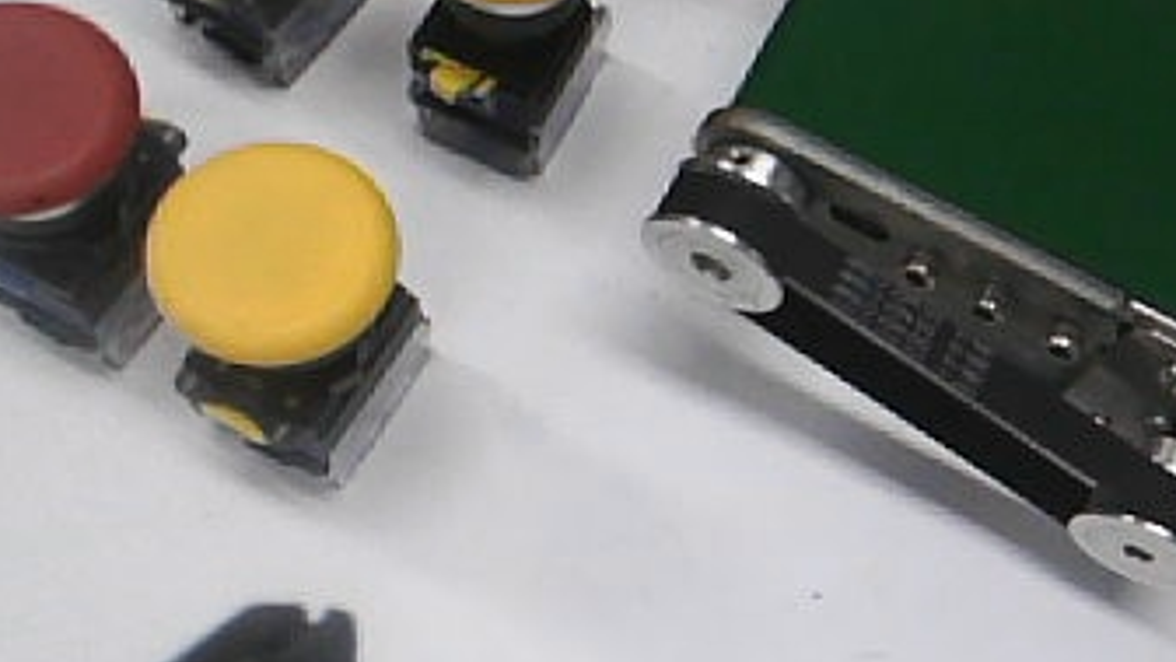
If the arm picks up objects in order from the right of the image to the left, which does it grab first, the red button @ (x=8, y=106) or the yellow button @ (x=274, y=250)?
the yellow button
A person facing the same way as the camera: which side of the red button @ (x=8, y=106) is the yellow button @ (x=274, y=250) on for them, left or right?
right
